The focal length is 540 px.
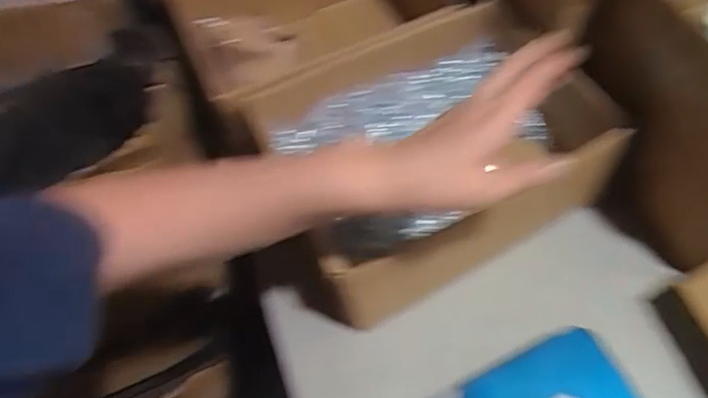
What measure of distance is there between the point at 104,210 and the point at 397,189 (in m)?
0.18

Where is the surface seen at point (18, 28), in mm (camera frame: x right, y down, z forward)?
(-545, -285, 952)

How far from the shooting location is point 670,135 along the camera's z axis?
0.48m

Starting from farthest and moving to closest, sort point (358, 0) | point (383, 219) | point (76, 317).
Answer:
point (358, 0) → point (383, 219) → point (76, 317)

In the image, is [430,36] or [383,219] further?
[430,36]

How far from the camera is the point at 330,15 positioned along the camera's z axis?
0.82 metres

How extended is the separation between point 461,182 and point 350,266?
0.495ft

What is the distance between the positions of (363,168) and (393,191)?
0.94 inches

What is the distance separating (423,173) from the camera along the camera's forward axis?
33.8 cm

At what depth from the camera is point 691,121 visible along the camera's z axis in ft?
1.53

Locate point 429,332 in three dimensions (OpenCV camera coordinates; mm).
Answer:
(76, 131, 533)

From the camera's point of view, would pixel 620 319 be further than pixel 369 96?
No

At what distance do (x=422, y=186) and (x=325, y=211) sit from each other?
0.218 feet

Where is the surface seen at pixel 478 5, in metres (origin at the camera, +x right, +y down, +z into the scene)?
(0.144, -0.222, 0.589)

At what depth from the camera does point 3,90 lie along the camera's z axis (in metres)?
0.81

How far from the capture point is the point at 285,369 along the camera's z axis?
557 millimetres

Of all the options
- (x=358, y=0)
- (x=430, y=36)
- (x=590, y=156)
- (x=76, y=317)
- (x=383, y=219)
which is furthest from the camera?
(x=358, y=0)

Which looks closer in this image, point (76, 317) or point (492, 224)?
point (76, 317)

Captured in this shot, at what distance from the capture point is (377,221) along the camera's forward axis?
53.2cm

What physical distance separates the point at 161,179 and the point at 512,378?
12.97 inches

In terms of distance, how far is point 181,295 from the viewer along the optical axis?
2.738ft

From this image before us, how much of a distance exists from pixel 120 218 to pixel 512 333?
0.36 meters

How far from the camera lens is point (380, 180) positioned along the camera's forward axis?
342 millimetres
